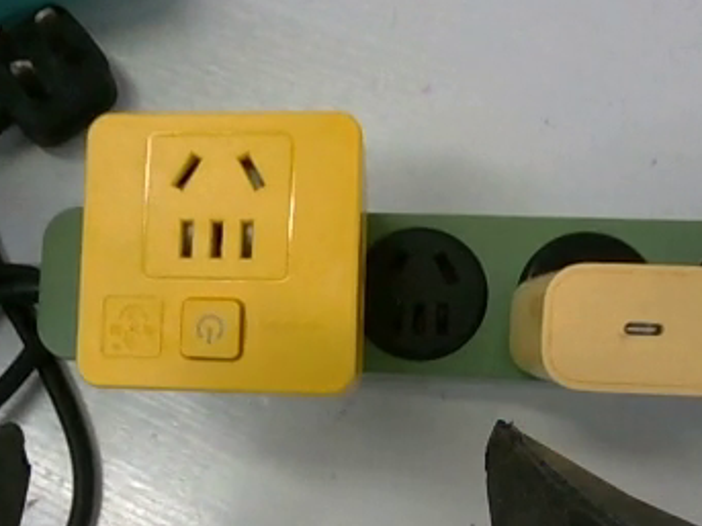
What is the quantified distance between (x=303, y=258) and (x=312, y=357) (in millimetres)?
20

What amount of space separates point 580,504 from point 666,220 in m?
0.170

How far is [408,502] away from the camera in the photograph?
0.800 ft

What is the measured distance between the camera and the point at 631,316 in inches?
6.96

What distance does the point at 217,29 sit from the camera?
27.1 centimetres

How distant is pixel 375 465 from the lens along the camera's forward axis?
246mm

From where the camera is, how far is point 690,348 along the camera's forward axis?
175 mm

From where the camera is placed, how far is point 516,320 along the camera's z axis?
0.208m

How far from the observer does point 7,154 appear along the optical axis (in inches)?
10.55

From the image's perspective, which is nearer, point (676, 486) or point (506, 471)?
point (506, 471)

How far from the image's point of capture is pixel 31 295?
9.67 inches

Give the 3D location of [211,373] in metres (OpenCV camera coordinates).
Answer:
(-0.028, 0.023, 0.162)

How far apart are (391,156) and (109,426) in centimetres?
12.5

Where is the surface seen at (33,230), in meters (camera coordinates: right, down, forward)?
(-0.106, -0.011, 0.263)

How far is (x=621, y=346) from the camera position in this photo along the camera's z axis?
0.176m

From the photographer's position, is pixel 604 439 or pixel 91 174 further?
pixel 604 439

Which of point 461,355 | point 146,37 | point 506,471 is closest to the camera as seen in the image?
point 506,471

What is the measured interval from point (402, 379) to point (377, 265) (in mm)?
44

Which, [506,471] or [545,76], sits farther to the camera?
[545,76]

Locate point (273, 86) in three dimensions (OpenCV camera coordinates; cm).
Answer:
(-2.6, -5.7, 26.7)

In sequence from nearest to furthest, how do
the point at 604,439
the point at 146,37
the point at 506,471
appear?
the point at 506,471
the point at 604,439
the point at 146,37

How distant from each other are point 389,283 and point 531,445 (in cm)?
9.7
